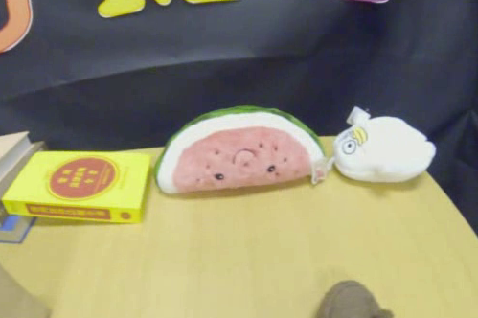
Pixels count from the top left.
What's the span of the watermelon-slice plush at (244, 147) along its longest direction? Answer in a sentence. The overall length of the watermelon-slice plush at (244, 147) works out to 0.283m.
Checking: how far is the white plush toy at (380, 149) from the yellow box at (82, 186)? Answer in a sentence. As the crow flies, the white plush toy at (380, 149) to the yellow box at (82, 186) is 0.543m.
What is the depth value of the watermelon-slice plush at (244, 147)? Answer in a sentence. In camera coordinates, the watermelon-slice plush at (244, 147) has a depth of 0.508m.
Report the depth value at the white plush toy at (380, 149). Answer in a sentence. Measured from the camera, the white plush toy at (380, 149) is 0.471m away.
